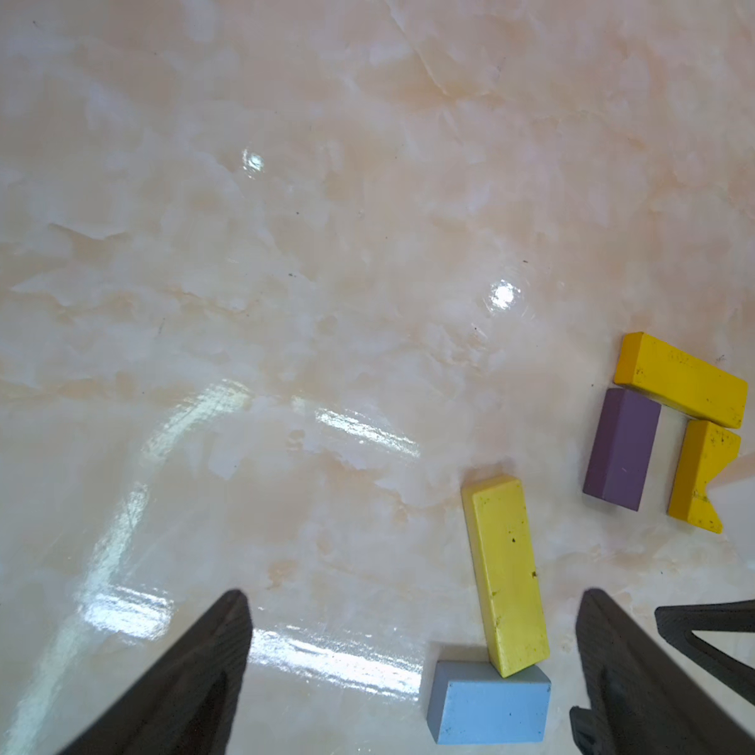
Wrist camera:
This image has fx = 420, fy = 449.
Which side would I find the long yellow block at 494,501 on relative to my fingers, left or right?
right

How much farther forward along the tool axis is the short yellow block at 712,444 than the fingertips, in cm? Leave out the unit.
15.0

how much sideways and how much vertical for the gripper to target the short light-blue block at 486,709
I need it in cm.
right 3.3, down 14.5

How much do the fingers need to go left or right to get in line with the purple block at 628,420, in cm?
right 11.9

How far must the end effector move forward until its tips are level with the short light-blue block at 486,709, in cm? Leave out the unit.
5.3

Tell me the along-axis distance from the gripper's tips to the long yellow block at 494,501. I need it in cm. Leave out the unit.
9.9

